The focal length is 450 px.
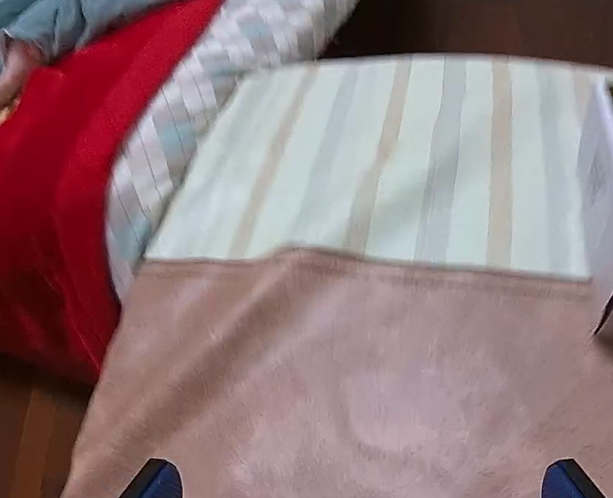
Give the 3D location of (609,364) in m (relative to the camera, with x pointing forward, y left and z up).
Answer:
(0.172, -0.145, -0.050)

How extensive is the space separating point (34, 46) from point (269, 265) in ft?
1.97

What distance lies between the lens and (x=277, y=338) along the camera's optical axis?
231 millimetres

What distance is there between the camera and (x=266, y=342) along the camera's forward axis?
0.23 meters

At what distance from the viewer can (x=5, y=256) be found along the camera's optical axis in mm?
358

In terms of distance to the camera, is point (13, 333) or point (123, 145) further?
point (13, 333)

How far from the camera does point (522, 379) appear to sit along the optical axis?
0.18m

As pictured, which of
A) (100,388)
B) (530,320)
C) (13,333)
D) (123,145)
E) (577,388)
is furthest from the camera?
(13,333)

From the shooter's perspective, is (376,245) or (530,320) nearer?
(530,320)

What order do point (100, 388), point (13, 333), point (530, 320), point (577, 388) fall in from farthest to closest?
point (13, 333) → point (100, 388) → point (530, 320) → point (577, 388)

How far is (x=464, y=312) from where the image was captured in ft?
0.69

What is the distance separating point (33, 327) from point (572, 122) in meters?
0.55

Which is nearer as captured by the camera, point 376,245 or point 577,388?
point 577,388

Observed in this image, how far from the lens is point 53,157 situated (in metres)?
0.33

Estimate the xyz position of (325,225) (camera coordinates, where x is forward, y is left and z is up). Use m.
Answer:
(0.263, -0.011, 0.014)

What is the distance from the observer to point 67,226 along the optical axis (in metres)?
0.31

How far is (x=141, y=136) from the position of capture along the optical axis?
1.097 feet

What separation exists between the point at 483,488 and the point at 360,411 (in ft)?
0.23

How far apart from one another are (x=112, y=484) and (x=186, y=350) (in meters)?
0.09

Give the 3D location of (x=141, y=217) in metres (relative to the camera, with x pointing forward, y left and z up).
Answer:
(0.316, 0.123, 0.027)

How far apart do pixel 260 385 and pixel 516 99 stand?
0.26 metres

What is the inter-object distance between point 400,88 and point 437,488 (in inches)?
11.14

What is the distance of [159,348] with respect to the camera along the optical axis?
0.834 ft
